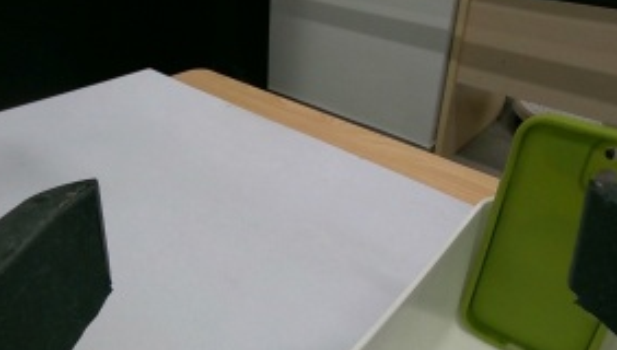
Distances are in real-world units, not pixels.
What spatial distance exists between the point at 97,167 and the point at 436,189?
0.35m

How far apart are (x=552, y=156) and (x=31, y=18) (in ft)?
3.67

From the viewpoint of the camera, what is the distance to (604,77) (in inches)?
50.22

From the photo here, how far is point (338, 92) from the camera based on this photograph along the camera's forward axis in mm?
1831

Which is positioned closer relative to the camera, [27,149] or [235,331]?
[235,331]

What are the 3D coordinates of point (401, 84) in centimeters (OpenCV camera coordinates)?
(32.0, -31.4, 164.5)

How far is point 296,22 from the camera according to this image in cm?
181.5

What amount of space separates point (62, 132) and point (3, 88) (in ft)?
2.09

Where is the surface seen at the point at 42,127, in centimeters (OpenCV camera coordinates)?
(-31.7, -5.6, 55.5)

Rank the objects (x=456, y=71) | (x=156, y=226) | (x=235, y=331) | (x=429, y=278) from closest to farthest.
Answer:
(x=429, y=278)
(x=235, y=331)
(x=156, y=226)
(x=456, y=71)

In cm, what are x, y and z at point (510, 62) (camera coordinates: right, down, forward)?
(60.1, -33.5, 142.0)

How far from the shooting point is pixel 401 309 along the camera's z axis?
220 mm

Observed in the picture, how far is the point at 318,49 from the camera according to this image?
1.80 metres

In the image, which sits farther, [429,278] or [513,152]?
[513,152]

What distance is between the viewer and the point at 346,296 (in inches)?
13.61

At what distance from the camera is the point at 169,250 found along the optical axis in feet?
1.25

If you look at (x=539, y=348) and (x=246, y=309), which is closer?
(x=539, y=348)

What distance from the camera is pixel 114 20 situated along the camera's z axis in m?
1.18

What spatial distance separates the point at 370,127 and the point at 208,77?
1126 millimetres

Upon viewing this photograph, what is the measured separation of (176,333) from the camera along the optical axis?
312 millimetres

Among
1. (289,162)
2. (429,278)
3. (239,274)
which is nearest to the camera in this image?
(429,278)

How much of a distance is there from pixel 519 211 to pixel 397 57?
1413 millimetres

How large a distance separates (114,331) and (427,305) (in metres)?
0.20
